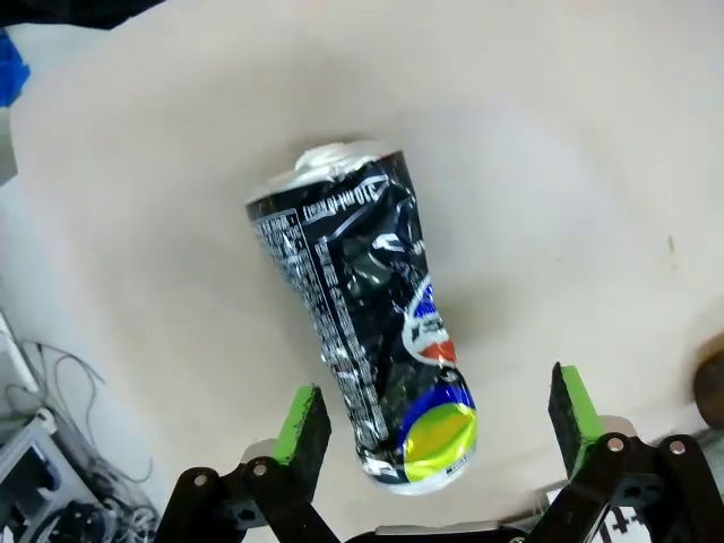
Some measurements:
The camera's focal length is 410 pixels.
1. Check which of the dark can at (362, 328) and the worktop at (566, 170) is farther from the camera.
The worktop is more distant.
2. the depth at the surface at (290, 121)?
Around 159 mm.
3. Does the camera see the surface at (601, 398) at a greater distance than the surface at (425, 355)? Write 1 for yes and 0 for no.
1
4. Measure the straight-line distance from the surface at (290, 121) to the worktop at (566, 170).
My estimate is 124 mm.
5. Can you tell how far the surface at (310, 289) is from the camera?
Close to 130 mm.
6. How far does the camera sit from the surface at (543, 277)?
About 183 mm from the camera.
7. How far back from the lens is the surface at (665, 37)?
It's about 142 mm away.
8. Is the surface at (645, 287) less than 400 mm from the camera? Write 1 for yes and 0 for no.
1
